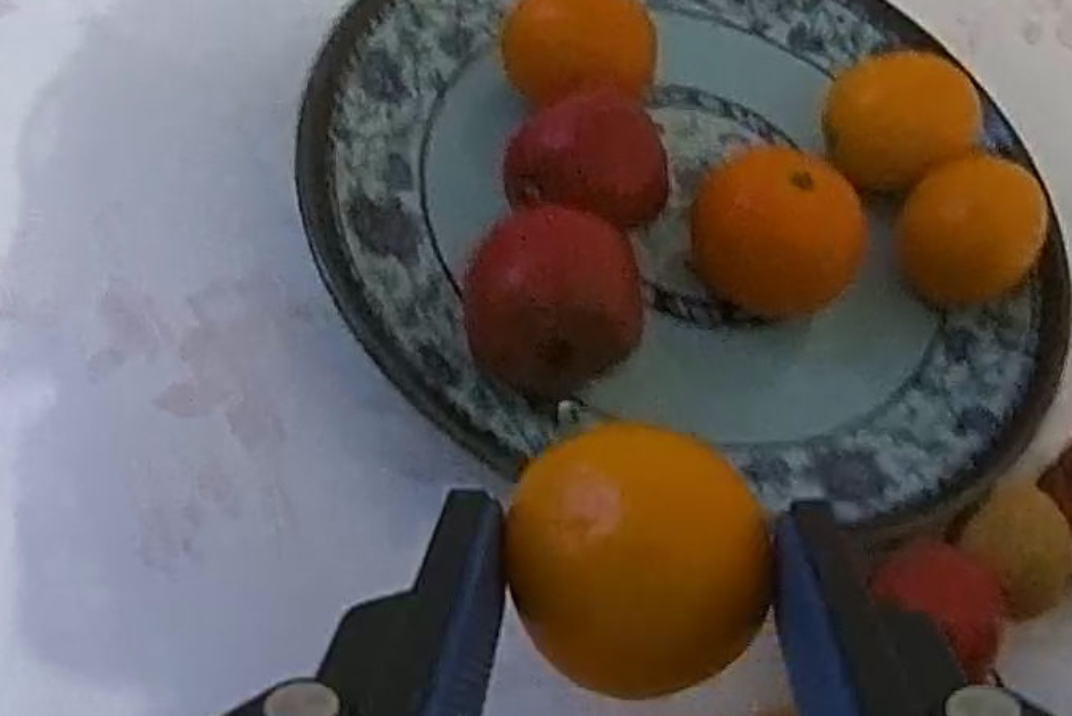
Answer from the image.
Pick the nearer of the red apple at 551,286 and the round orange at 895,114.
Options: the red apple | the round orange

the red apple

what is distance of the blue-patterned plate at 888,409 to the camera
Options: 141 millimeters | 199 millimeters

199 millimeters

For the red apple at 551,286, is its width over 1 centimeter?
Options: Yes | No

Yes

